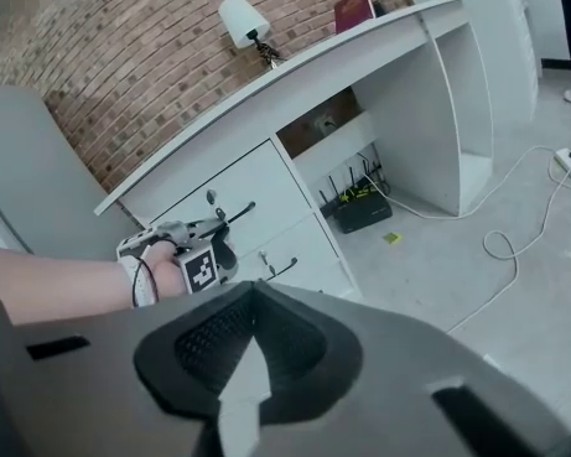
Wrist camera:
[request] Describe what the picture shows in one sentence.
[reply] A person's hand with a gripper device reaches toward the drawers of a white desk against a brick-patterned wall, with a black router and white cables on the floor.
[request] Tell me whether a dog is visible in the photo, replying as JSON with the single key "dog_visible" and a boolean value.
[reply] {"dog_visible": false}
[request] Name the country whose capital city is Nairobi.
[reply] Kenya
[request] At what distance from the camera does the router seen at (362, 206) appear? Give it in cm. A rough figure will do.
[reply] 94 cm
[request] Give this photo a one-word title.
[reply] Desk
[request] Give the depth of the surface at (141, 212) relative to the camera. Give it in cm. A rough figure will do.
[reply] 29 cm
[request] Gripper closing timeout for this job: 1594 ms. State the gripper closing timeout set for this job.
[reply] 1594 ms
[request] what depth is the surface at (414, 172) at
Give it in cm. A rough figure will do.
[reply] 75 cm
